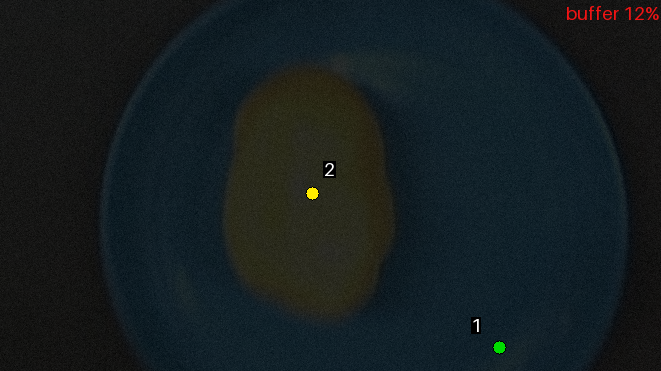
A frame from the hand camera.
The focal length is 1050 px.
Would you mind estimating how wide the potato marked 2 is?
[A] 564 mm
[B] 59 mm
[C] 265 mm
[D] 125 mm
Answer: B
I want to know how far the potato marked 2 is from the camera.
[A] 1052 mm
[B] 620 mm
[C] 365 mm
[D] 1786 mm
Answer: C
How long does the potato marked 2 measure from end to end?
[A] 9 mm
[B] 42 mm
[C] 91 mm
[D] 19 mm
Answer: C
